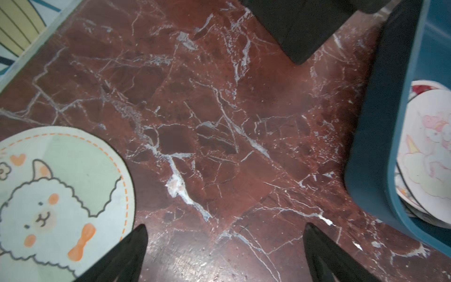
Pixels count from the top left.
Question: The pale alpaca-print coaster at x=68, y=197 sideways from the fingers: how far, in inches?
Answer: 6.7in to the left

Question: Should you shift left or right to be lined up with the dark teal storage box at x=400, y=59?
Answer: Right

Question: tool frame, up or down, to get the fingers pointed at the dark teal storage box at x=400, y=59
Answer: Up

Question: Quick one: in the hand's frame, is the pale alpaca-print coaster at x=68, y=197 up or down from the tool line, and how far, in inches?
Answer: 1.6in down

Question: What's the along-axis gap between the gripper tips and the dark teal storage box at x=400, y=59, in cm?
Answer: 14.6cm

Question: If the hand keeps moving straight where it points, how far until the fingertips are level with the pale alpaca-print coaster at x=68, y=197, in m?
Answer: 0.065m

